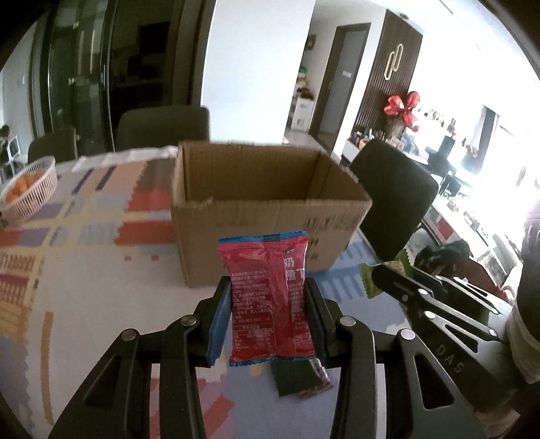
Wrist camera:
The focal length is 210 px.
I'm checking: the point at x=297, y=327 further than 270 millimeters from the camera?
No.
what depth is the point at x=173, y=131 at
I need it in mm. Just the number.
640
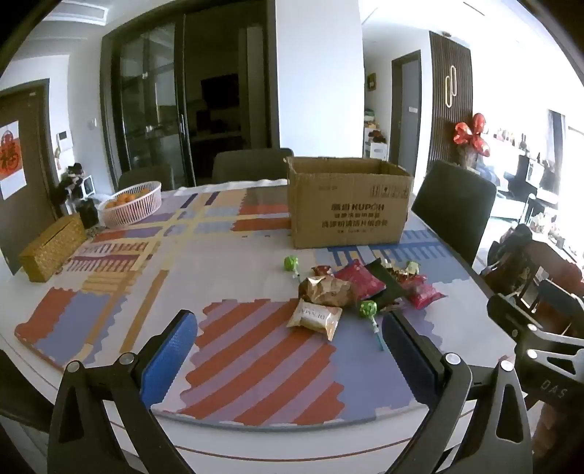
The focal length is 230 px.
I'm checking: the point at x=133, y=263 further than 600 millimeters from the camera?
No.
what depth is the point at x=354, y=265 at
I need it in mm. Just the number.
350
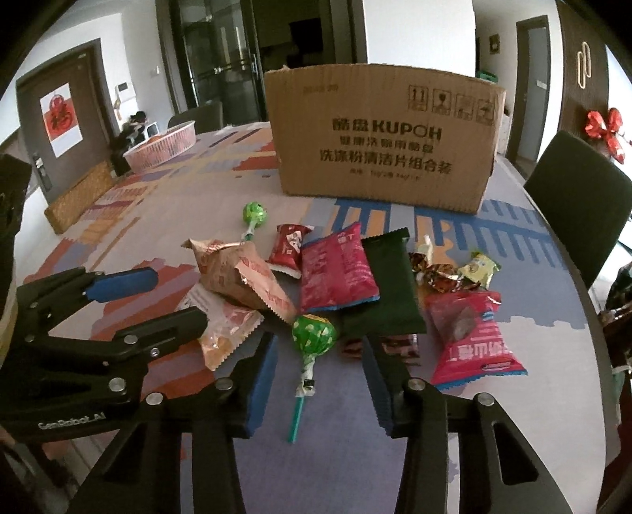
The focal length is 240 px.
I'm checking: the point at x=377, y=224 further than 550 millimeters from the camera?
No.
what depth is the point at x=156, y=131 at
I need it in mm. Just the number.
1558
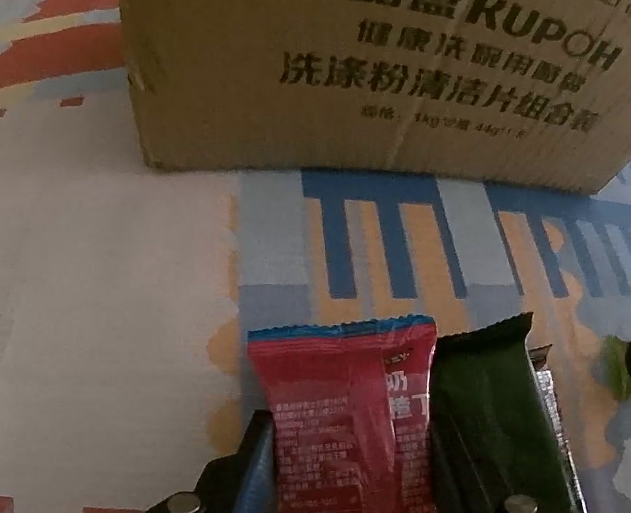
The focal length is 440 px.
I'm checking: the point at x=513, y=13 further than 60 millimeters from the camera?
Yes.
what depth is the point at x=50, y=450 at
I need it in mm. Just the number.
113
